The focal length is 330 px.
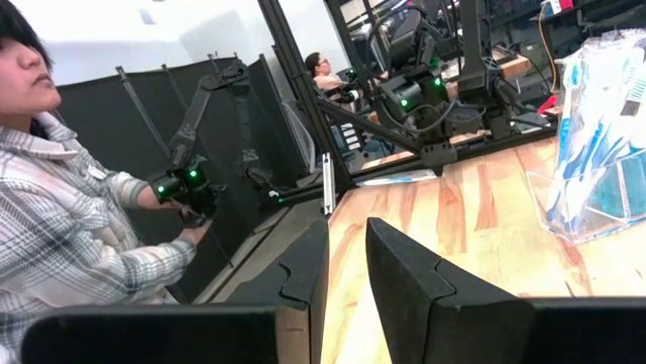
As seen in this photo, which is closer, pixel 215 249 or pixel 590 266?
pixel 590 266

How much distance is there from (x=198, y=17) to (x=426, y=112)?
3677 mm

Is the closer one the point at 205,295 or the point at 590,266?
the point at 590,266

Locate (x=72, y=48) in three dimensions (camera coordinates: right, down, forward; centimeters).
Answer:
(-212.3, -111.8, 276.7)

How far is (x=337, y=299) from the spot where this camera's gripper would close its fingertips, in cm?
35.9

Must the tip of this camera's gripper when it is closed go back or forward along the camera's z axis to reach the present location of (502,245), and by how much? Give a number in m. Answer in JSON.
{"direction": "forward", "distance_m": 0.294}

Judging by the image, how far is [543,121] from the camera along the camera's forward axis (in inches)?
25.18

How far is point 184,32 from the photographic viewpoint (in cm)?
356.7

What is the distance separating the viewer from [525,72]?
1.440 meters

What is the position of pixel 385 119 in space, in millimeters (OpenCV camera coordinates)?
(108, -101, 557)

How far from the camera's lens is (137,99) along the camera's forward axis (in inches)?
97.45

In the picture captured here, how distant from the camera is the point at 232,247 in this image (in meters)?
3.083

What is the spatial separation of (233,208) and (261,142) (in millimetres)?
805

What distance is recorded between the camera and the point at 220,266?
111.98 inches

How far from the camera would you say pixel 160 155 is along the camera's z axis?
2549mm

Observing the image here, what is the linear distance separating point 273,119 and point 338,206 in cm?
292.4

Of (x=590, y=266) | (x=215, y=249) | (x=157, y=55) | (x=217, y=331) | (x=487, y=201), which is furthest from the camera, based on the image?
(x=157, y=55)

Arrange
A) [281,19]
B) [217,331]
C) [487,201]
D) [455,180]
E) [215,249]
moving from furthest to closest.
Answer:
[215,249] → [281,19] → [455,180] → [487,201] → [217,331]

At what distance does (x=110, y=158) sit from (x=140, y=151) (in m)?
0.232

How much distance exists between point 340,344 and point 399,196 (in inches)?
14.30

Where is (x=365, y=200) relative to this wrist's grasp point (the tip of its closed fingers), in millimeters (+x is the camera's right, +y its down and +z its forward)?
(87, 27, 611)

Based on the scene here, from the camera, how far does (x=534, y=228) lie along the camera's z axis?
0.408 m

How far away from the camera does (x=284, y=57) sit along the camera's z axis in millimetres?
739

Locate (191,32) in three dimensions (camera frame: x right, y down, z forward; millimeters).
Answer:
(-1419, -1597, 3558)

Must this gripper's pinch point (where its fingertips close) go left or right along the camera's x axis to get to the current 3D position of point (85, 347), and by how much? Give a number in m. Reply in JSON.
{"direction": "left", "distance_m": 0.037}

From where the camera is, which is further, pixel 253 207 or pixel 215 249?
pixel 253 207

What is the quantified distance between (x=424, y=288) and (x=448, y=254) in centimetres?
40.5
